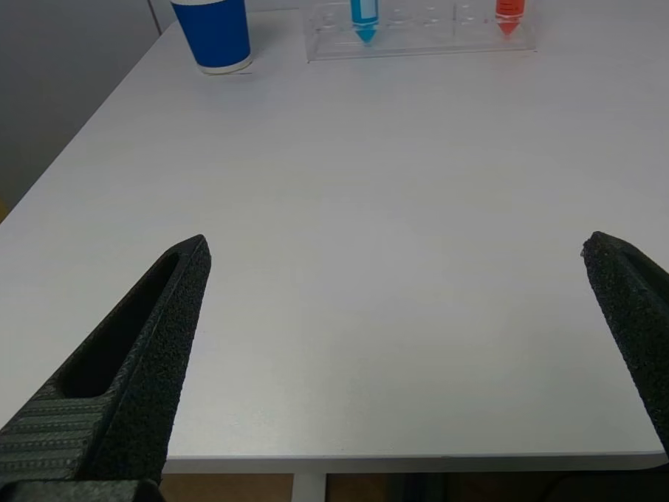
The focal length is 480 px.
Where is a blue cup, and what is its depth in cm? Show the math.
Position in the image: (213, 23)
Opposite edges: (187, 38), (247, 31)
Size in the image = sqrt((247 - 187)**2 + (38 - 31)**2) = 60 px
Actual size ~ 6.1 cm
Depth = focal length * actual size / size in the image = 480 * 6.1 / 60 = 48.8 cm
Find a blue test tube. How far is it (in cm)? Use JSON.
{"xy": [365, 26], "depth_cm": 50.9}
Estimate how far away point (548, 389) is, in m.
0.23
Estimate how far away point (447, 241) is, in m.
0.31
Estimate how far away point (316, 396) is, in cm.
24.0
